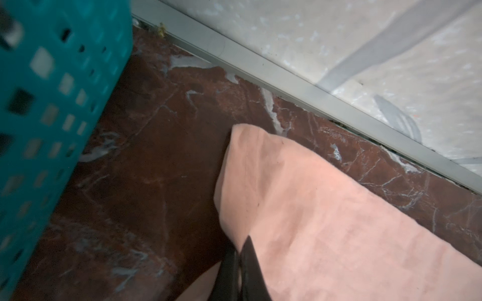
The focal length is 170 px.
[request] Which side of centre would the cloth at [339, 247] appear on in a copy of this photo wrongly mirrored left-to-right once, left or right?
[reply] left
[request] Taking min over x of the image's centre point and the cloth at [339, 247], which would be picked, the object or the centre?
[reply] the centre
